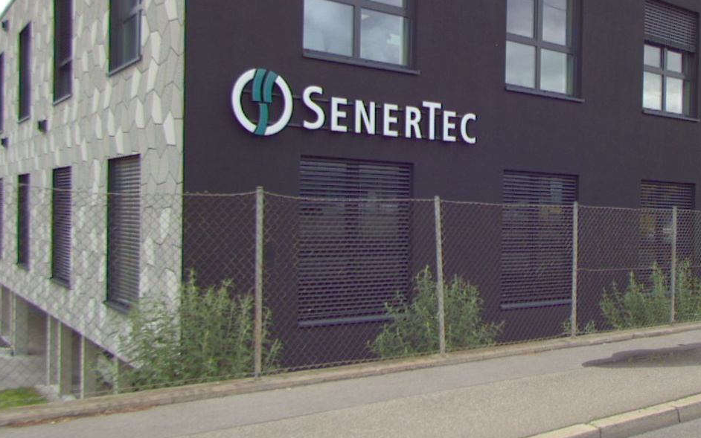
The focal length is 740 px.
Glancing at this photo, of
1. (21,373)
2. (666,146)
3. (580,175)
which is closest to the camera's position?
(580,175)

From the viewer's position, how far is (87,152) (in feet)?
48.8

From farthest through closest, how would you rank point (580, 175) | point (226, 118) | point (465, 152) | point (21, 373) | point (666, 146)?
point (21, 373)
point (666, 146)
point (580, 175)
point (465, 152)
point (226, 118)

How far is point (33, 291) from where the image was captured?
65.5 feet

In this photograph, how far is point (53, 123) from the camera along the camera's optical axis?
17752 millimetres

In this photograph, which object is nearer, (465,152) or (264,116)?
(264,116)

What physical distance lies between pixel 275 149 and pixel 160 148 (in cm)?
164

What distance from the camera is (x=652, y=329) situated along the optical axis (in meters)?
9.05

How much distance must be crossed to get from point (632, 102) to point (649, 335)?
7.37 metres

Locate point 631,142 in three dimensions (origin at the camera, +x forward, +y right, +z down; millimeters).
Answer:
(14821, 5872, -1557)

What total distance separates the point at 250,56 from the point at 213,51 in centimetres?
52

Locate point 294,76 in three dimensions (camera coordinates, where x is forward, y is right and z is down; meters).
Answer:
(10.95, -0.78, -1.99)

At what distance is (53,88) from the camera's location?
17.9m

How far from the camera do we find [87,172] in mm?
14890

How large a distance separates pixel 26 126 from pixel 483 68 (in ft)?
44.4

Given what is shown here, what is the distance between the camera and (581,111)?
14.1 m

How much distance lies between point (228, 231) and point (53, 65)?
9.55 meters

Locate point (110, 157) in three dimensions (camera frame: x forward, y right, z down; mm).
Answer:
(13611, -4093, -1037)

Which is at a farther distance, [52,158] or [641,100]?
[52,158]

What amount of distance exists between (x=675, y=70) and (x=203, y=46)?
35.8 feet

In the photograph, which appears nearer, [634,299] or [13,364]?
[634,299]

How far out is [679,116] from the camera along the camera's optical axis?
15594 mm

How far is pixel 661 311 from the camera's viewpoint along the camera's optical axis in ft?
34.9
